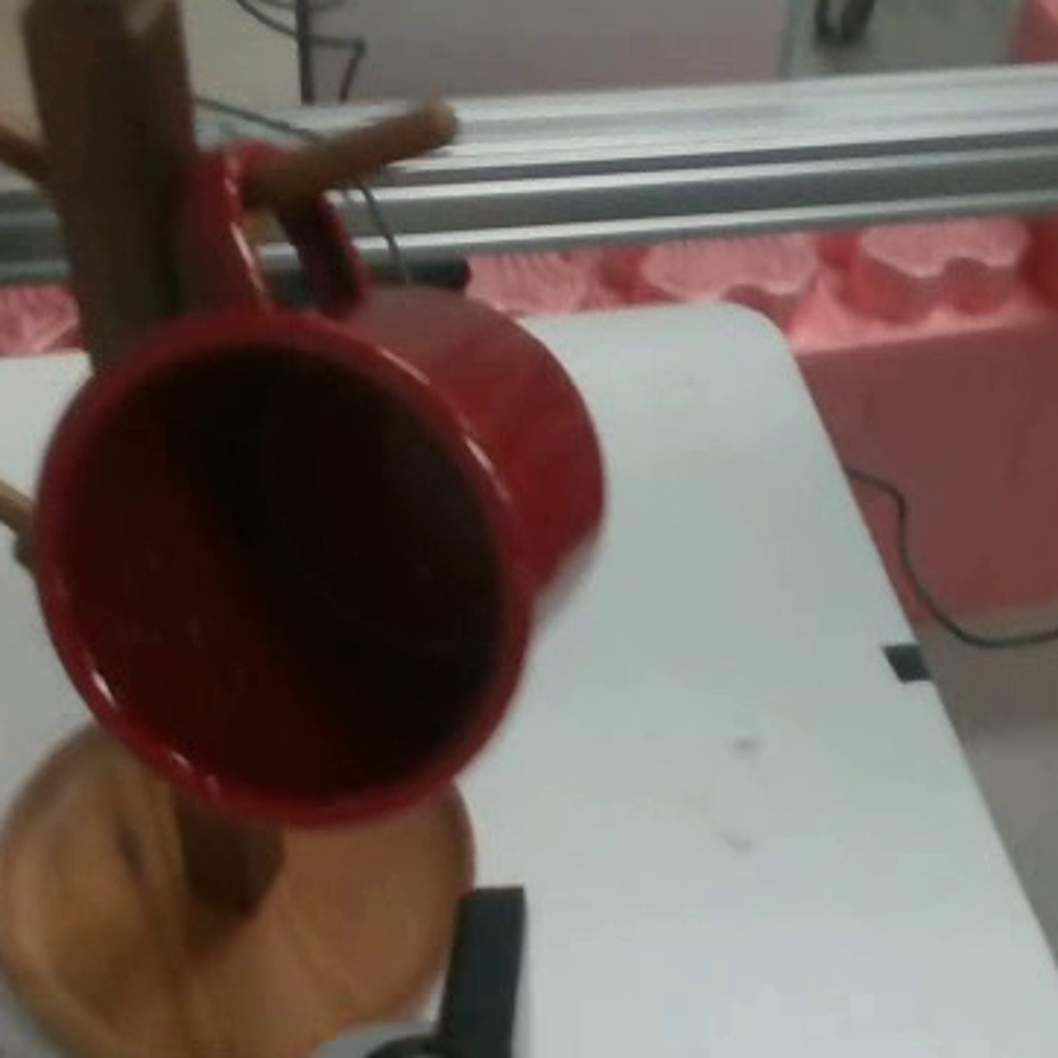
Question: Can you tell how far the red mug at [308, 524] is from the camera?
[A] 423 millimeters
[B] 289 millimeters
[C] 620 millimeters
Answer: A

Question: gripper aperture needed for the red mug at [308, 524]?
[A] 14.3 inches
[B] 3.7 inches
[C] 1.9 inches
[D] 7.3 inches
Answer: B

